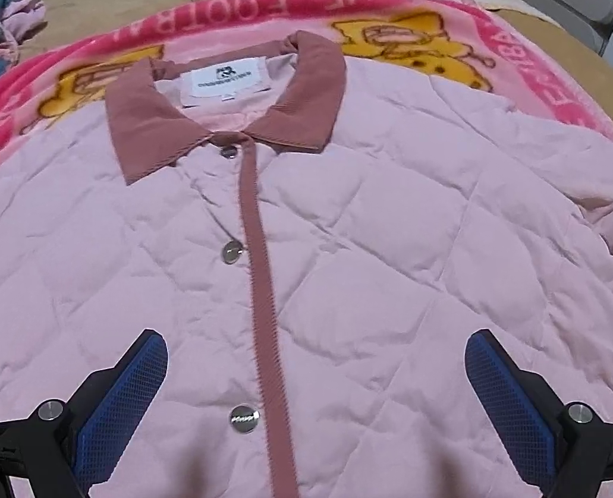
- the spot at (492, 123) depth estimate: 27.0 centimetres
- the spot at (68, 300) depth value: 20.0 centimetres
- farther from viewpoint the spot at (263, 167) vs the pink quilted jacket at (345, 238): The spot at (263, 167)
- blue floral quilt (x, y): Not in frame
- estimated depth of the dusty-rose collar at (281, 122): 27.7 centimetres
